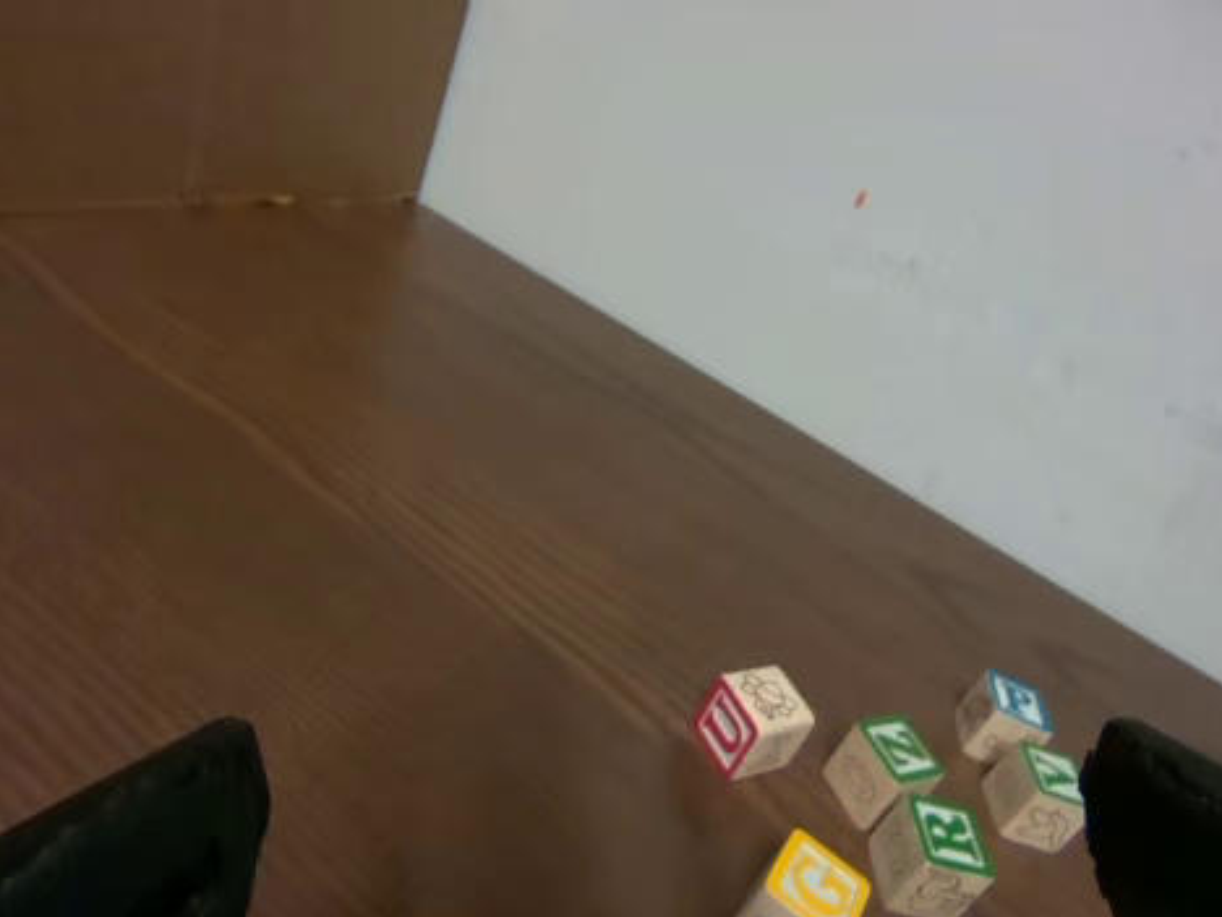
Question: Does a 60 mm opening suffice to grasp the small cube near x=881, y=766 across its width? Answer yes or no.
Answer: Yes

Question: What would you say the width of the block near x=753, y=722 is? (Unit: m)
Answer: Around 0.041 m across.

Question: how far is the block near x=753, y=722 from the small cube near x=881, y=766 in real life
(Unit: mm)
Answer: I'd say 55 mm.

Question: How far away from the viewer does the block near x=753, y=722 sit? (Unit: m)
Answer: Its depth is about 0.317 m.

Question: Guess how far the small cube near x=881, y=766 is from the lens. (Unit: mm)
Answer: Maybe 327 mm.

